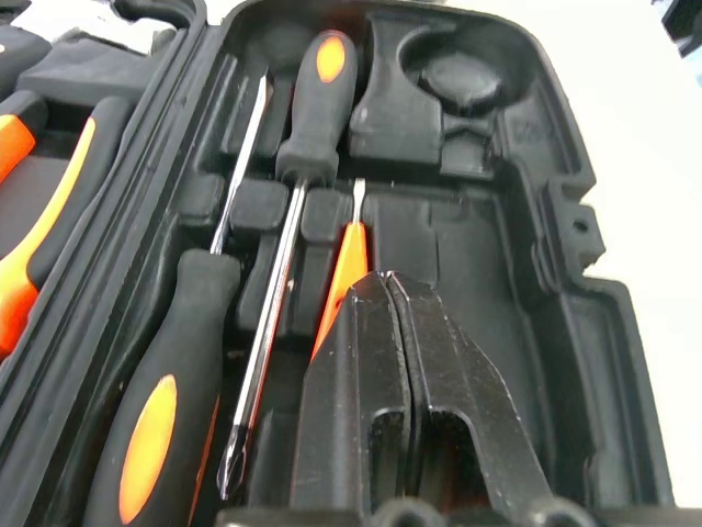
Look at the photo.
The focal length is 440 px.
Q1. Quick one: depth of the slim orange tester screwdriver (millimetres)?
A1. The depth is 128 mm.

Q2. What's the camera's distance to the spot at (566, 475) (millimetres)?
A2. The depth is 111 mm.

